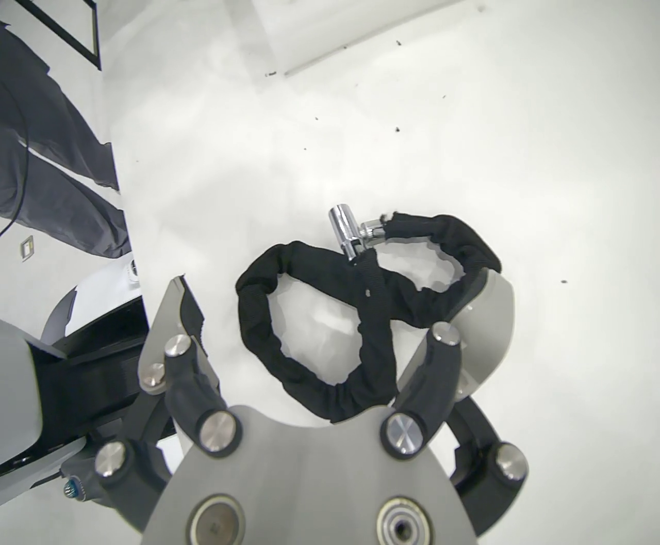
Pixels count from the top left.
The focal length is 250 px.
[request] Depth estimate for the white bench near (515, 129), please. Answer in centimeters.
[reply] Depth: 18.9 cm.
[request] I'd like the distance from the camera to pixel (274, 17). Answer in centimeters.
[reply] It's 20.3 cm away.
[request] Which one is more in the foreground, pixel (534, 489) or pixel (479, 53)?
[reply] Should be pixel (534, 489).
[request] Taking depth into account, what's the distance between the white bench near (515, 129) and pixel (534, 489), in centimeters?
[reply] Roughly 27.3 cm in a straight line.
